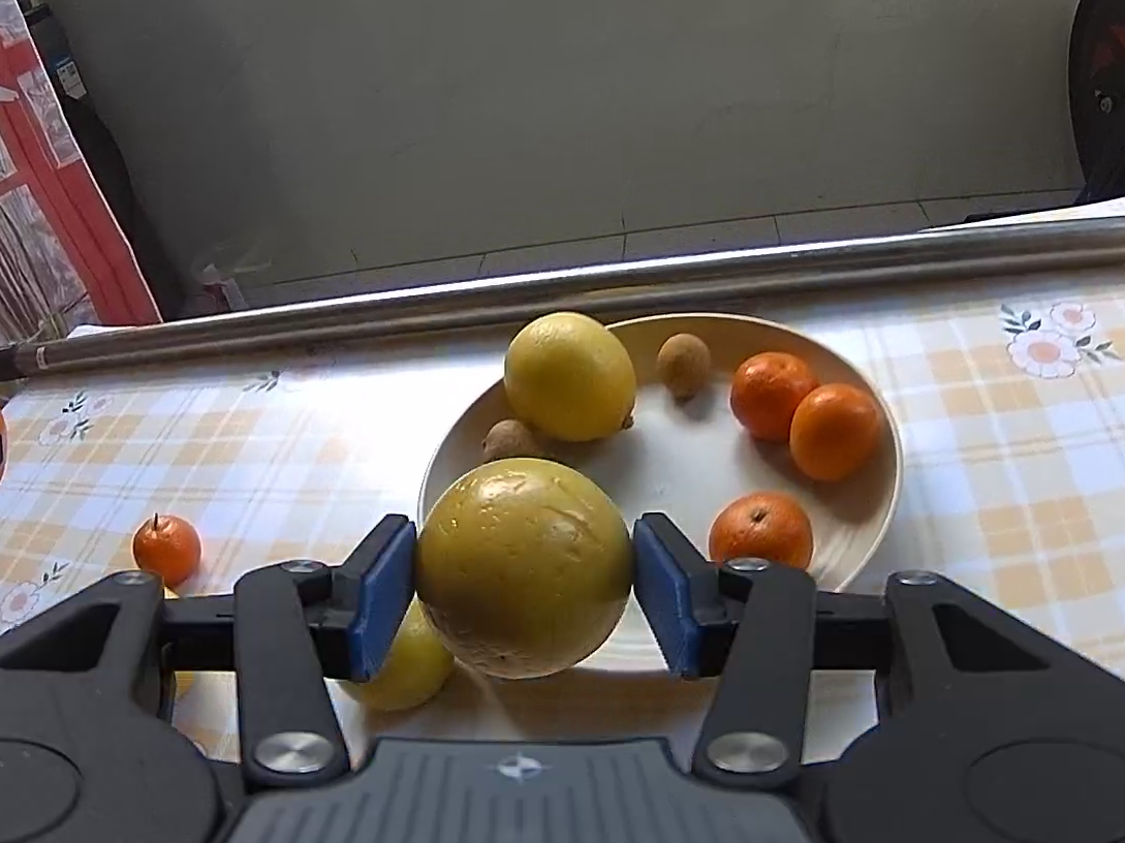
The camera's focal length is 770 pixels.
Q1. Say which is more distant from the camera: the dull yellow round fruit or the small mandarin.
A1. The small mandarin.

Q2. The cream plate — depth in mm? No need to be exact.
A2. Around 251 millimetres.

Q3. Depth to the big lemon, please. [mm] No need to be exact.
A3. Around 327 millimetres.

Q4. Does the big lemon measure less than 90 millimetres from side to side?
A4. Yep.

